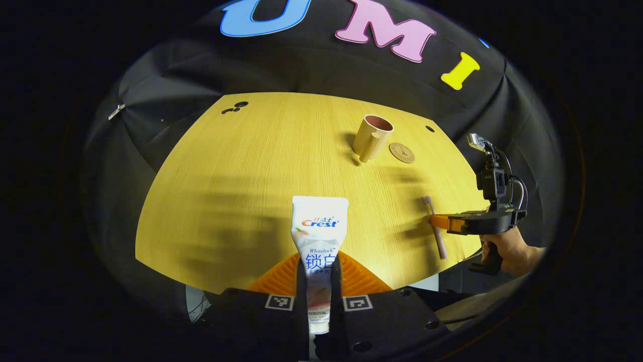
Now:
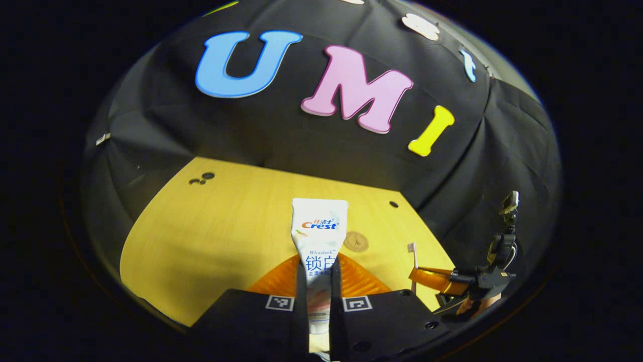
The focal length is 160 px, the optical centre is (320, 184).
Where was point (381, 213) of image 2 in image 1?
[420, 133]
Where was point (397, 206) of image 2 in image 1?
[433, 131]
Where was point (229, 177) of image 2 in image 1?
[264, 103]
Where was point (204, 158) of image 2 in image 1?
[234, 94]
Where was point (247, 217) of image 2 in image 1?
[292, 133]
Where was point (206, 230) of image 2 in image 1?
[249, 149]
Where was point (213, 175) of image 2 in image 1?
[246, 103]
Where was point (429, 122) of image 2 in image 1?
[457, 63]
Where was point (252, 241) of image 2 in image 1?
[301, 152]
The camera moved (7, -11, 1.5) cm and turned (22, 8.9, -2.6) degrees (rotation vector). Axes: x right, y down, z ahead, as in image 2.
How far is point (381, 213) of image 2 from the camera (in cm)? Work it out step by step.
Same point in image 1: (420, 133)
Lens distortion: too large to triangulate
Depth ≈ 64.3 cm
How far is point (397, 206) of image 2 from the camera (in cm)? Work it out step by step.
Same point in image 1: (433, 131)
Lens distortion: too large to triangulate
Depth ≈ 72.8 cm
